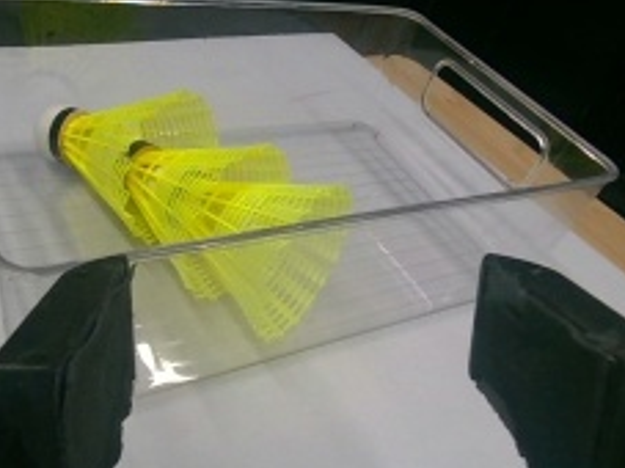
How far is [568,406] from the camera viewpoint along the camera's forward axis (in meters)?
0.077

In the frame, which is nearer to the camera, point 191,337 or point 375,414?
point 191,337

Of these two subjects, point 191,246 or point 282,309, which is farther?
point 282,309

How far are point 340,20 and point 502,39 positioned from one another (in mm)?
1311

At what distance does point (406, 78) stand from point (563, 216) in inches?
5.93

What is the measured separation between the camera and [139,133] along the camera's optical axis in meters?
0.246

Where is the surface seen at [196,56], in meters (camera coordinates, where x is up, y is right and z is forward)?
(0.091, -0.059, 0.305)

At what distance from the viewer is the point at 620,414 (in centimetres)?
7.0

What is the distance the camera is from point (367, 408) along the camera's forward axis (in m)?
0.236

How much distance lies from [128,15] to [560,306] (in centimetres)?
24.2

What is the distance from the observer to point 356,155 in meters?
0.375

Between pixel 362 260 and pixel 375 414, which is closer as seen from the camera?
pixel 362 260

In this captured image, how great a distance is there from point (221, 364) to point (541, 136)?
19.2 centimetres

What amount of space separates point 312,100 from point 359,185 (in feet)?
0.216

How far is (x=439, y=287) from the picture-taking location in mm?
266

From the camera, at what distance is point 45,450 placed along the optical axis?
6.1 centimetres

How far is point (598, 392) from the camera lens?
72 millimetres

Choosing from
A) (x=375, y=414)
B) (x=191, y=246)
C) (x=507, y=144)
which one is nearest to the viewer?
(x=191, y=246)

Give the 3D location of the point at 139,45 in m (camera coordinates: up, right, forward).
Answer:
(0.090, -0.083, 0.281)

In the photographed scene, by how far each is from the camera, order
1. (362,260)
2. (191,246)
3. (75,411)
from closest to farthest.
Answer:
(75,411)
(191,246)
(362,260)

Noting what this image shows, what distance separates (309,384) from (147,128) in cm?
12.4

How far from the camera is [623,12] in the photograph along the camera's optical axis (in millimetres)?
1380

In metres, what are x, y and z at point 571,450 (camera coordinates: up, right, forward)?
(-0.027, 0.032, 0.077)
